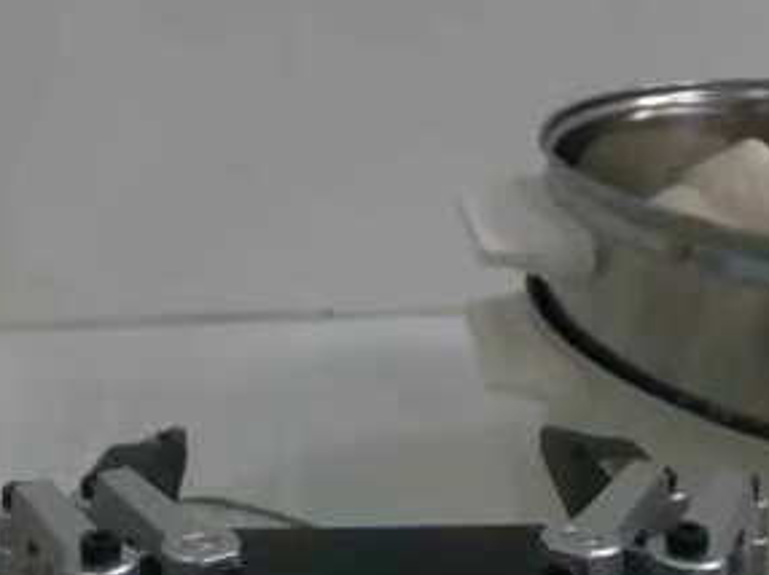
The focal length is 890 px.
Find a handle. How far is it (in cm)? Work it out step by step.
Location: (531, 237)
Endpoints: (466, 227), (582, 227)
Size in the image = 582 − 466 = 116 px
Actual size ≈ 4.8 cm
Depth = focal length × actual size ÷ size in the image = 890 × 4.8 ÷ 116 = 36.8 cm
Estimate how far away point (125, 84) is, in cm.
66.7
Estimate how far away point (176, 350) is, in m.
0.689
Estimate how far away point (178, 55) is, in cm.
66.0
